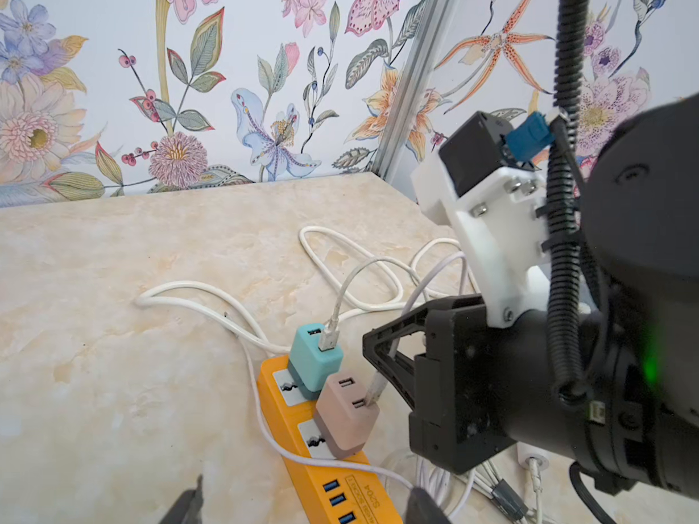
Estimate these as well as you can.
- are your jaws left of the orange power strip at <334, 497>? (Y/N)
- Y
- To avoid a collision with the pink adapter at <347, 420>, should the gripper sidestep left or right?
- Left
